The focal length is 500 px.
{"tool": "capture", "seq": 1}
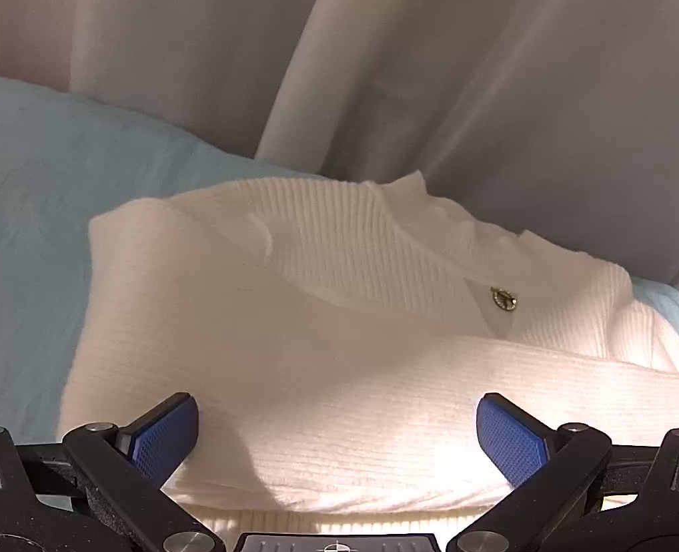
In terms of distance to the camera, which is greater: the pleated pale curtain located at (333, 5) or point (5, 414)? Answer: the pleated pale curtain located at (333, 5)
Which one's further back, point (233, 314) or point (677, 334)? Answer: point (677, 334)
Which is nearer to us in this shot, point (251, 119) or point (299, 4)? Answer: point (299, 4)
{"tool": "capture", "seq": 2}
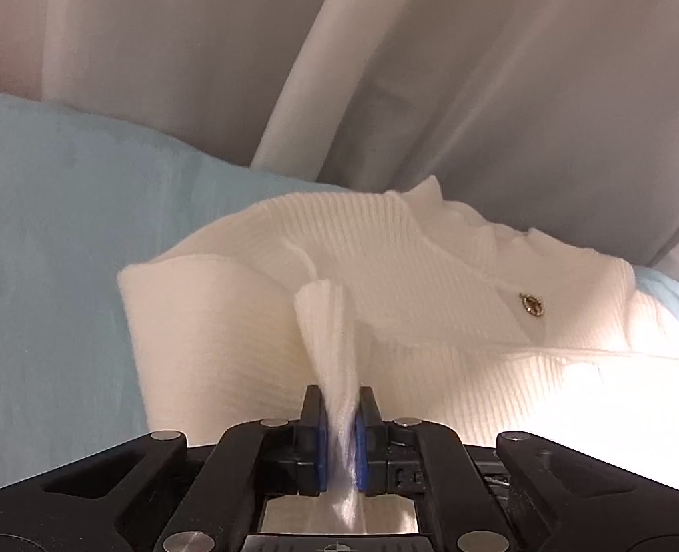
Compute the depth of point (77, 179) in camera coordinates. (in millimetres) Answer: 236 mm
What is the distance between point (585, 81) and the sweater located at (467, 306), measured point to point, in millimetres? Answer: 241 mm
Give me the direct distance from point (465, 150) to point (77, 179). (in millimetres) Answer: 299 mm
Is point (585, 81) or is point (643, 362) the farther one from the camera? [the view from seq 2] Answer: point (585, 81)
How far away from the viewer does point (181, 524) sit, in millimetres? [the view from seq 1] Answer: 65 mm
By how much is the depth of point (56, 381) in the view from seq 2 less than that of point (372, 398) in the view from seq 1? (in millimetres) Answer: 28 mm
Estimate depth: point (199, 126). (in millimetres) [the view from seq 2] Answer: 346 mm
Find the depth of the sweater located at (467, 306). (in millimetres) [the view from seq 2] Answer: 263 mm
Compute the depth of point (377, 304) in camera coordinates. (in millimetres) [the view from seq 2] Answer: 235 mm
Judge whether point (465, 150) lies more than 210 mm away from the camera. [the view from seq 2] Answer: yep
